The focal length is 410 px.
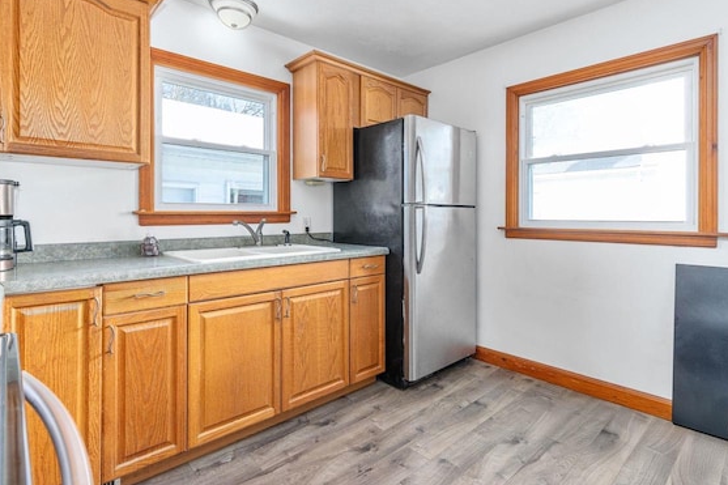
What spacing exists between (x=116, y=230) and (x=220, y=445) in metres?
1.26

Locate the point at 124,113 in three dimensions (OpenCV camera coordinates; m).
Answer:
(-1.12, -0.61, 1.93)

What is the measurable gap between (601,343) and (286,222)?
226cm

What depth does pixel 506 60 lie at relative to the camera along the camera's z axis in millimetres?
3046

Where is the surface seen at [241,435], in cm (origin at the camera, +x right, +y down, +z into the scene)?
(-64, 100, 214)

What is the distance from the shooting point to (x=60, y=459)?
444 mm

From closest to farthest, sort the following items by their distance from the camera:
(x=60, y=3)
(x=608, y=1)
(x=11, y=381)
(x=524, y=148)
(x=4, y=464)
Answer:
(x=4, y=464) → (x=11, y=381) → (x=60, y=3) → (x=608, y=1) → (x=524, y=148)

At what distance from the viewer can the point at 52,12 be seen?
5.71 ft

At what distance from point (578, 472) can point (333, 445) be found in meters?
1.15

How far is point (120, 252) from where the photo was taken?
2244mm

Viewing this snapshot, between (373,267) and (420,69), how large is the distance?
195cm

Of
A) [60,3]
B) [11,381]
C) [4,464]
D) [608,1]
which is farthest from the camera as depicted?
[608,1]

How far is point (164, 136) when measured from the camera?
2461mm

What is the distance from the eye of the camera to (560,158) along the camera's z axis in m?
2.82

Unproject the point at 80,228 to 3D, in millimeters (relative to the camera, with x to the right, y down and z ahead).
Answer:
(-1456, -75, 2126)

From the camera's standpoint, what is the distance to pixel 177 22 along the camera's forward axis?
2.45 m

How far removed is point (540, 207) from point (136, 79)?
262 cm

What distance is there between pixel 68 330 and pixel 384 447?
1.50 m

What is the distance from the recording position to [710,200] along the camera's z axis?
2.18 m

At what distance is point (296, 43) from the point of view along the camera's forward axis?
9.98ft

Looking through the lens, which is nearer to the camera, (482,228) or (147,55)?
(147,55)

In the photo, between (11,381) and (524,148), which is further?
(524,148)

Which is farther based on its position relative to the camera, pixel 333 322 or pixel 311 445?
pixel 333 322
